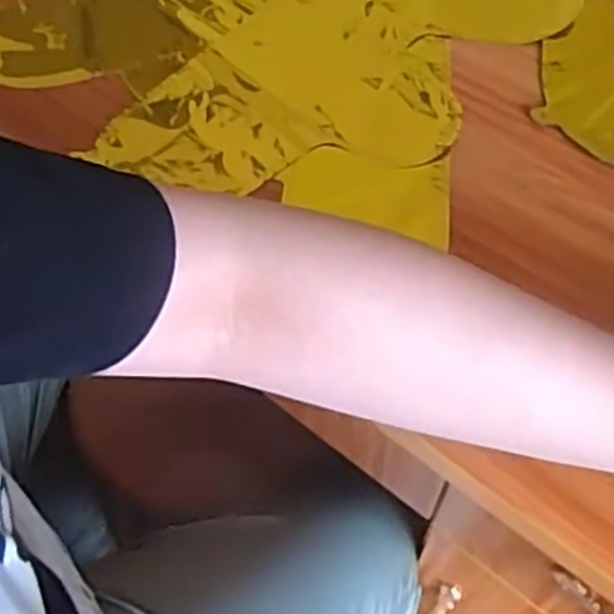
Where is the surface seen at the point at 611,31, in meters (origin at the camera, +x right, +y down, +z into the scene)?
(0.238, -0.214, 0.620)

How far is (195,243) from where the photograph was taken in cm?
35.5

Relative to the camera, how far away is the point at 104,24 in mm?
626

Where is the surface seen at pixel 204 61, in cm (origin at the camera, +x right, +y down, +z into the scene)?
(-7.6, -18.1, 59.7)

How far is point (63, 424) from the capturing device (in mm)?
846

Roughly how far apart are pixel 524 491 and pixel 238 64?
0.348 m

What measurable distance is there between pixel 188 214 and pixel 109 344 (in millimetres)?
62

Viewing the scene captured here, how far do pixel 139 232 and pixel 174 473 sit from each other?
53.5 centimetres

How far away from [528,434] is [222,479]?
0.506 metres

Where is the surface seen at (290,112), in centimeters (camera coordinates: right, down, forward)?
(-1.1, -13.7, 57.1)

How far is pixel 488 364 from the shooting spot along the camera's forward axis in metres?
0.360

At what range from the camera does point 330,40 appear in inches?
23.71

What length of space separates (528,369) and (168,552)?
0.388m

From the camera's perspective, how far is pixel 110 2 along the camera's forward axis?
0.628 metres

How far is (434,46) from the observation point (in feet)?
2.020

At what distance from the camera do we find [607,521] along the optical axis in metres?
0.433

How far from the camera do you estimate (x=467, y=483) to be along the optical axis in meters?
0.461

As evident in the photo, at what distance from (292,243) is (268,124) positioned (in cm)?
22.5
